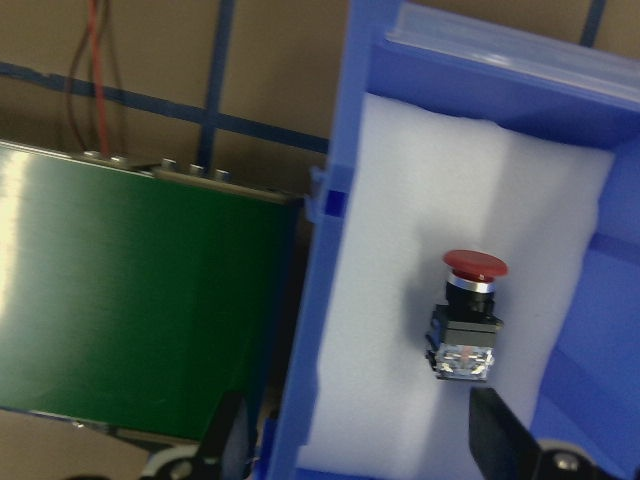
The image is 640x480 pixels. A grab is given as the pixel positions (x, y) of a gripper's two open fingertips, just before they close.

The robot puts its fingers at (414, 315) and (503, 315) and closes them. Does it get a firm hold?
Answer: Yes

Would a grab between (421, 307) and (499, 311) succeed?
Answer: Yes

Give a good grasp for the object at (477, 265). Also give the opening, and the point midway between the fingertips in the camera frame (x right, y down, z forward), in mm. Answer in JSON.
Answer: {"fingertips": [[416, 306], [503, 312]], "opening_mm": 61, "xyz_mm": [91, 49, 314]}

